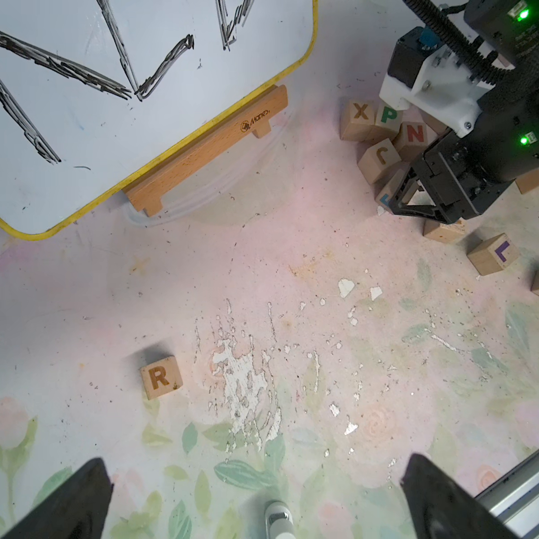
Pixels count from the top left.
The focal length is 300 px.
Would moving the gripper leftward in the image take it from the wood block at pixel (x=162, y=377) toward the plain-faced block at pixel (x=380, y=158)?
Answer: no
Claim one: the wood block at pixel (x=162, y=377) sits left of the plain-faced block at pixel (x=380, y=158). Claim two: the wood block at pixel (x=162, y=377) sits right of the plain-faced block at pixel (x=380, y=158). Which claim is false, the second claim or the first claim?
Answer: the second claim
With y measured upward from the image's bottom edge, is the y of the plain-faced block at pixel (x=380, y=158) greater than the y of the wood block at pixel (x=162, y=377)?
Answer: yes
